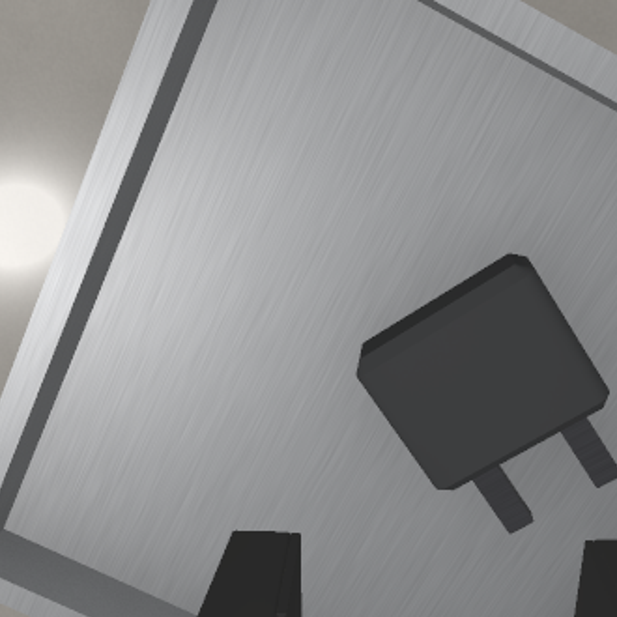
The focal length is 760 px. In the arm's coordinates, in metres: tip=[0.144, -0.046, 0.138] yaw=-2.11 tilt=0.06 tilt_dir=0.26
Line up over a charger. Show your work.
Charger: pixel (488, 384)
Going straight down, the gripper lands at: (431, 439)
Gap right in the image: about 0.012 m
Gap up in the image: about 0.014 m
Image right, in the arm's axes = (cos(yaw), sin(yaw)) = (cos(-2.11), sin(-2.11)) = (-0.513, -0.858)
Image up, in the arm's axes = (-sin(yaw), cos(yaw)) = (0.858, -0.513)
Move = gap right * image right + gap up * image up = 0.012 * (-0.513, -0.858) + 0.014 * (0.858, -0.513) = (0.006, -0.017) m
Target = tip + move = (0.144, -0.046) + (0.006, -0.017) = (0.150, -0.063) m
Distance to move = sqrt(0.006^2 + (-0.017)^2) = 0.018 m
Already lined up (within 0.02 m)? 0.018 < 0.02, so yes
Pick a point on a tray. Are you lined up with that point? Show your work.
Tray: pixel (341, 229)
Going straight down, the gripper lands at: (431, 439)
Gap right in the image: about -0.020 m
Gap up in the image: about 0.042 m
Image right, in the arm's axes = (cos(yaw), sin(yaw)) = (cos(-2.11), sin(-2.11)) = (-0.513, -0.858)
Image up, in the arm's axes = (-sin(yaw), cos(yaw)) = (0.858, -0.513)
Move = gap right * image right + gap up * image up = -0.020 * (-0.513, -0.858) + 0.042 * (0.858, -0.513) = (0.046, -0.004) m
Target = tip + move = (0.144, -0.046) + (0.046, -0.004) = (0.190, -0.050) m
Distance to move = sqrt(0.046^2 + (-0.004)^2) = 0.046 m
Lined up (within 0.02 m)? 0.046 >= 0.02, so no
